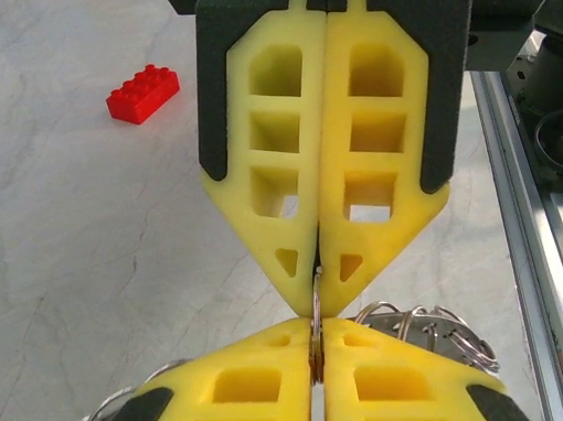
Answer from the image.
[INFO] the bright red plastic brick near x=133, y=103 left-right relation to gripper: Left
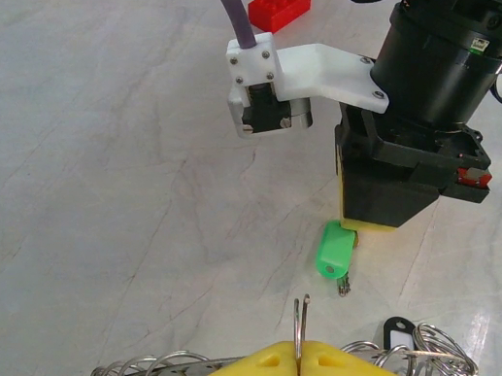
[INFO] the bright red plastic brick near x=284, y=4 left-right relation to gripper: Left
